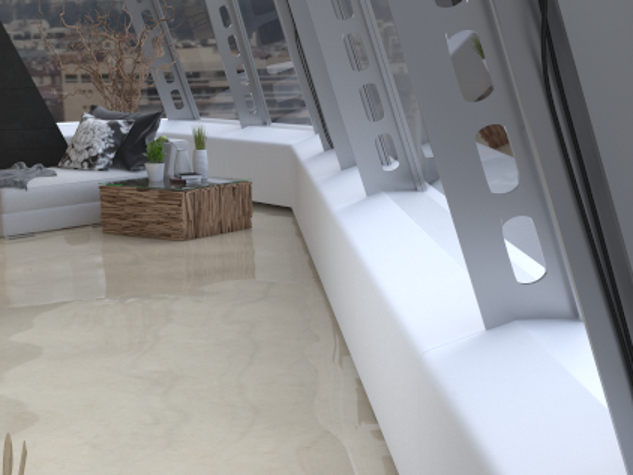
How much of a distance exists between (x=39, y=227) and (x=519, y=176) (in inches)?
302

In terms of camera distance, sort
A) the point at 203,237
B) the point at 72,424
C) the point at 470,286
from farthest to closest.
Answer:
the point at 203,237, the point at 72,424, the point at 470,286

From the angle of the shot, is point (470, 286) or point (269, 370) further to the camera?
point (269, 370)

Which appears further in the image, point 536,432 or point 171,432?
point 171,432

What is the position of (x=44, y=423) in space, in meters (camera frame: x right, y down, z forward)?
(-1.17, 0.80, 5.71)

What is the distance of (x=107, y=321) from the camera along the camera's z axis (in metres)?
7.74

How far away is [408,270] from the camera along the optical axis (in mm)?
5372

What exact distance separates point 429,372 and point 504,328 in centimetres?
30

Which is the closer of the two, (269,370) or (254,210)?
(269,370)

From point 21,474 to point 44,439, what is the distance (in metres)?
3.85

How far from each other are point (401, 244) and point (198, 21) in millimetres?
8174

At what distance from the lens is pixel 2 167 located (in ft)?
42.9

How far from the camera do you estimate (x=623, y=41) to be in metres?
2.42

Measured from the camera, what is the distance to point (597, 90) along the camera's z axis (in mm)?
2432

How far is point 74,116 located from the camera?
14125 millimetres

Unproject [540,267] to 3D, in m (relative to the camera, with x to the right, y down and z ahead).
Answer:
(0.78, 0.11, 4.66)

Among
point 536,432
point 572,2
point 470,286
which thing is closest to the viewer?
point 572,2

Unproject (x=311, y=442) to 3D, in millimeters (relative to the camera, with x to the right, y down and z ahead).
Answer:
(-21, 831, 5358)

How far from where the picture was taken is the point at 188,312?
795 cm

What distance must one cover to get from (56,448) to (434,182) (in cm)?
254

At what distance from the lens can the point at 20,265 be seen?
31.8 feet

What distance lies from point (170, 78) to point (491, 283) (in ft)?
34.8

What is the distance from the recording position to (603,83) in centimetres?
243
